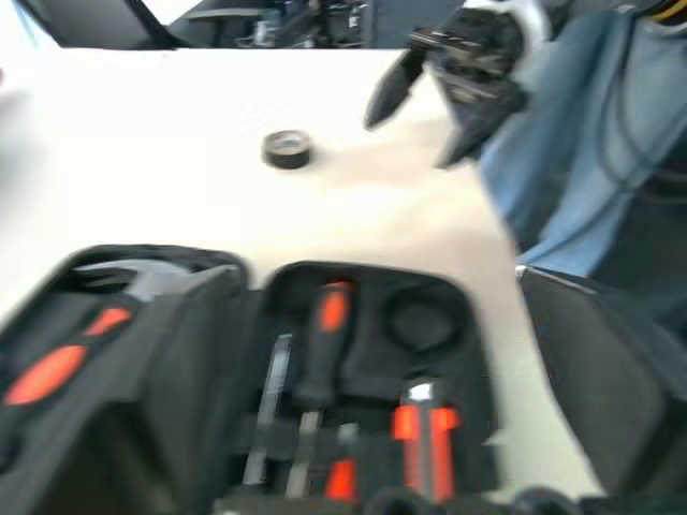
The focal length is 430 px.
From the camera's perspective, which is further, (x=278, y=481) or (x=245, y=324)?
(x=245, y=324)

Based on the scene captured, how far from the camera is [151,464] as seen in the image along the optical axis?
0.070m

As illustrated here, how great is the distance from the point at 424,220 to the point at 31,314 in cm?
30.1

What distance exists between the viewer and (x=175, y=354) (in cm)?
7.1

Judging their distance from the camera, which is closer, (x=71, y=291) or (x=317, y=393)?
(x=317, y=393)

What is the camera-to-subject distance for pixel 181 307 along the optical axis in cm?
7.5

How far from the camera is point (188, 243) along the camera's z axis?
0.355 metres

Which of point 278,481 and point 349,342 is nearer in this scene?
point 278,481

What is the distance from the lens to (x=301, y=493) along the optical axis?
0.653ft

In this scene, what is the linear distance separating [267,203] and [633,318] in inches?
13.85

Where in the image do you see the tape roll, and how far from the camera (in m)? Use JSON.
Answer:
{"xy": [284, 148], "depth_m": 0.442}

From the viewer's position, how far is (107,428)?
0.061 m

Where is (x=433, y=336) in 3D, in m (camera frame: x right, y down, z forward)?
(0.057, 0.049, 0.270)

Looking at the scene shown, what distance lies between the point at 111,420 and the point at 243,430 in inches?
6.74

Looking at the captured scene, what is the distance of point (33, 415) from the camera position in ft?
0.710

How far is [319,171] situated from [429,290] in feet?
0.666

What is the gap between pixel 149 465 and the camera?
0.070m

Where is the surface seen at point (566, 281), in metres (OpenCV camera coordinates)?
(0.044, 0.004, 0.084)
